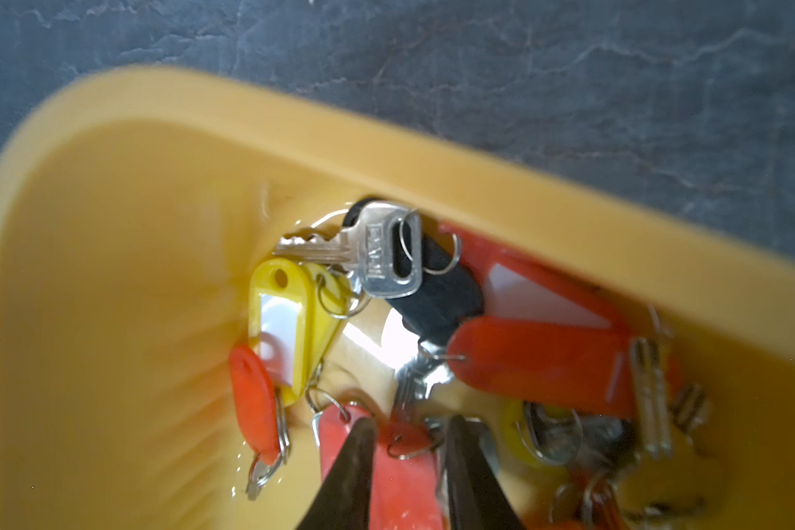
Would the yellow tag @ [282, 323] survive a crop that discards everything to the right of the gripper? yes
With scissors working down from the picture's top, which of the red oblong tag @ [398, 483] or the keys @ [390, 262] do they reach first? the keys
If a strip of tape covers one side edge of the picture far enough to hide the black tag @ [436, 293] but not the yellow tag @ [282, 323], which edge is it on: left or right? right
